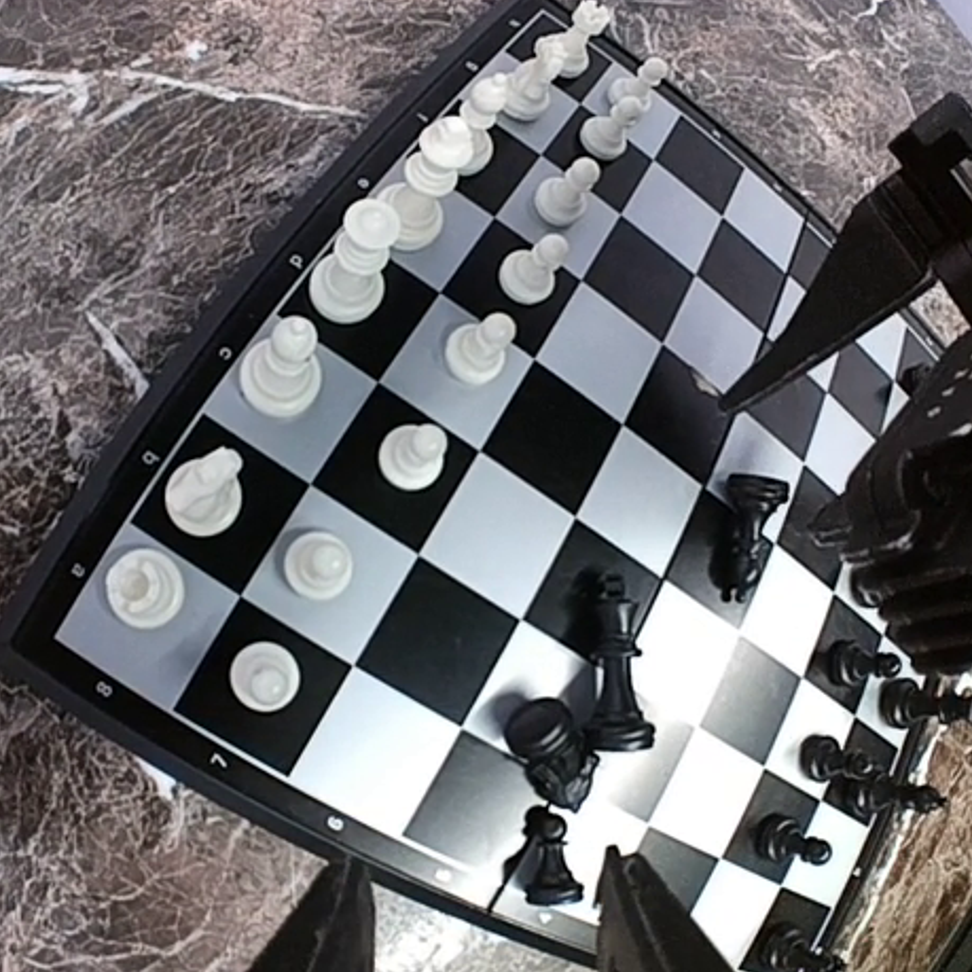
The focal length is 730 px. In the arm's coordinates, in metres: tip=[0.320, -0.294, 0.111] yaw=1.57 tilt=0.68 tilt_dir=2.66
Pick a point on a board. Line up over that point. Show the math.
Board: pixel (594, 458)
Where the gripper would land: (368, 784)
Error right in the image ≈ 0.063 m
Error up in the image ≈ 0.084 m
Image right, in the arm's axes = (cos(yaw), sin(yaw)) = (cos(1.57), sin(1.57)) = (0.001, 1.000)
Image up, in the arm's axes = (-sin(yaw), cos(yaw)) = (-1.000, 0.001)
Move = error right * image right + error up * image up = 0.063 * (0.001, 1.000) + 0.084 * (-1.000, 0.001) = (-0.084, 0.063) m
Target = tip + move = (0.320, -0.294) + (-0.084, 0.063) = (0.236, -0.231) m
Distance to move = sqrt((-0.084)^2 + 0.063^2) = 0.105 m
Lined up before the move (within 0.02 m)? 0.105 >= 0.02, so no
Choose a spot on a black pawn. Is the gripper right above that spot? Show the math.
Black pawn: pixel (780, 841)
Where the gripper would land: (368, 784)
Error right in the image ≈ 0.126 m
Error up in the image ≈ -0.033 m
Image right, in the arm's axes = (cos(yaw), sin(yaw)) = (cos(1.57), sin(1.57)) = (0.001, 1.000)
Image up, in the arm's axes = (-sin(yaw), cos(yaw)) = (-1.000, 0.001)
Move = error right * image right + error up * image up = 0.126 * (0.001, 1.000) + (-0.033) * (-1.000, 0.001) = (0.033, 0.126) m
Target = tip + move = (0.320, -0.294) + (0.033, 0.126) = (0.353, -0.168) m
Distance to move = sqrt(0.033^2 + 0.126^2) = 0.130 m
Lined up (within 0.02 m)? 0.130 >= 0.02, so no
